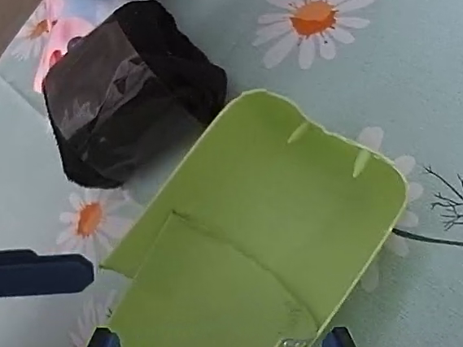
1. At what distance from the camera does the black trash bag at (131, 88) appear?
7.8 inches.
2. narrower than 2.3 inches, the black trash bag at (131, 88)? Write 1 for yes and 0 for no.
0
